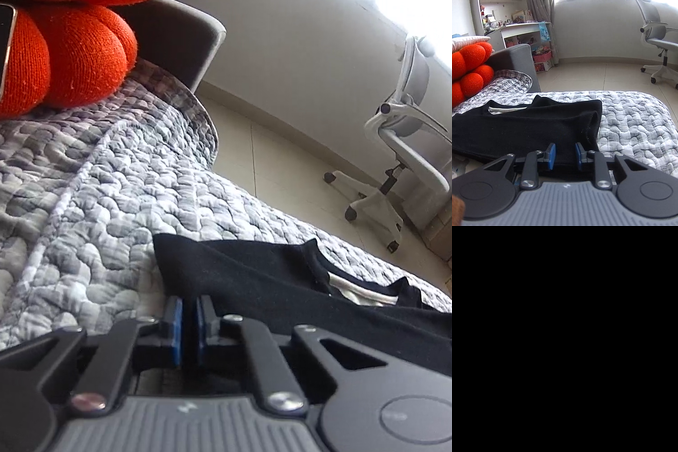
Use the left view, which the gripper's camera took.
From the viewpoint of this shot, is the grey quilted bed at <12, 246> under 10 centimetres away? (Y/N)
N
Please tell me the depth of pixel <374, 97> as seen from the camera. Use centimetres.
Somewhere near 196.2 centimetres.
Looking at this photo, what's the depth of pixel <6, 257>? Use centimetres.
Its depth is about 16.3 centimetres.
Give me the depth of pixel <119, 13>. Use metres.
That's 0.426 metres.
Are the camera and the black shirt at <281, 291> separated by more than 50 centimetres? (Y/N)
N
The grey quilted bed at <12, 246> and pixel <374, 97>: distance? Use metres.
Best guess: 2.284 metres.
